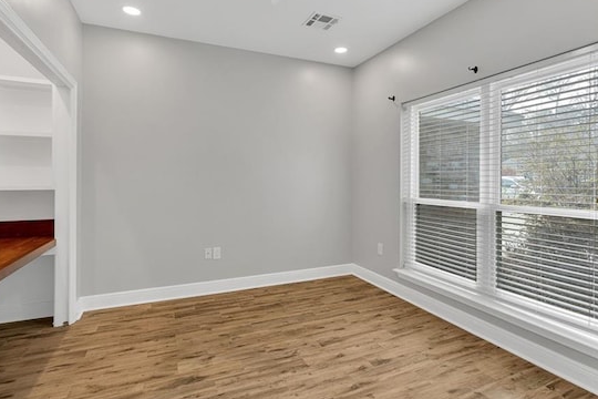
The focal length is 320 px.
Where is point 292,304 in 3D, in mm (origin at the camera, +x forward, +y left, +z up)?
(3494, 60, -1105)

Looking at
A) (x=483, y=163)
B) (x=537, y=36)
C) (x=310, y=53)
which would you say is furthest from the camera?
(x=310, y=53)

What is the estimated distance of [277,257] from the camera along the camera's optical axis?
414cm

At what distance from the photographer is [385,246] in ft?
12.9

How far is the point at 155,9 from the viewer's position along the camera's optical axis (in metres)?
2.95

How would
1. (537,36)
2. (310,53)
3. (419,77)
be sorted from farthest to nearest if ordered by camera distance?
(310,53) > (419,77) > (537,36)

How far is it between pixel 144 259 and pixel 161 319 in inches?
29.0

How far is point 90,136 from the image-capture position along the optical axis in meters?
3.30

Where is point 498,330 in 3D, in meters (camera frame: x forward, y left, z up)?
(2.62, -1.61, -1.05)

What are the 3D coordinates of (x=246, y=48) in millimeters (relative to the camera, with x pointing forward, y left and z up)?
(3794, 623, 1802)

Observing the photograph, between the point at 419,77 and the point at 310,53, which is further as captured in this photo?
the point at 310,53

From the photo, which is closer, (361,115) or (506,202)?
(506,202)

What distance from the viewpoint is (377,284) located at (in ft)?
13.3

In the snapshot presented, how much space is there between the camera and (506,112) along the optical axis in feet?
8.47

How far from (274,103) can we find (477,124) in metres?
2.32

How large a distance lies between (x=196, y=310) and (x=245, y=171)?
5.31 ft

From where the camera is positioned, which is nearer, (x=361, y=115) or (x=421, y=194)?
(x=421, y=194)

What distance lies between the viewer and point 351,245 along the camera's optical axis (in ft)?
15.0

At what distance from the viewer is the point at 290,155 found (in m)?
4.17

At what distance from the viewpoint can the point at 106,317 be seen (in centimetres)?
319

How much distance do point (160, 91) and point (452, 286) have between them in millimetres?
3601

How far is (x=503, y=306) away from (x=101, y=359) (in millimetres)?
3100

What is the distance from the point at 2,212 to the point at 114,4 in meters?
2.11
